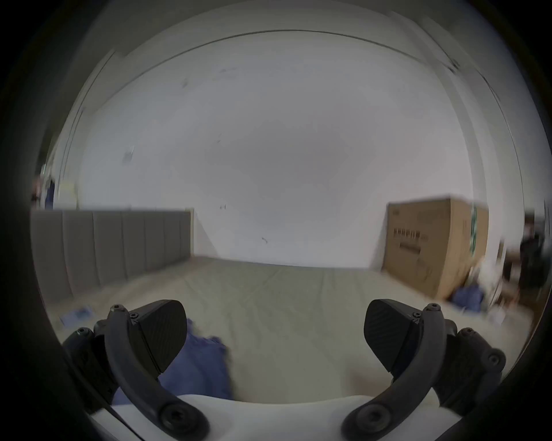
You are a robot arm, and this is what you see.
depth from camera for the spot at pixel [264, 212]
115.8 centimeters.
Determine whether the spot at pixel [350, 93] is located at a distance greater than 73 centimeters from the camera. (yes/no)
Yes.
Camera distance of the spot at pixel [202, 185]?
119.9 centimeters.
Could you estimate how far the spot at pixel [246, 303] is from the camera?
56.9 centimeters.
Give me the depth of the spot at pixel [286, 99].
110.6 centimeters.
Distance of the spot at pixel [350, 187] from the lens?
108.9 centimeters.
What is the depth value of the spot at pixel [257, 180]?
115.6 centimeters.
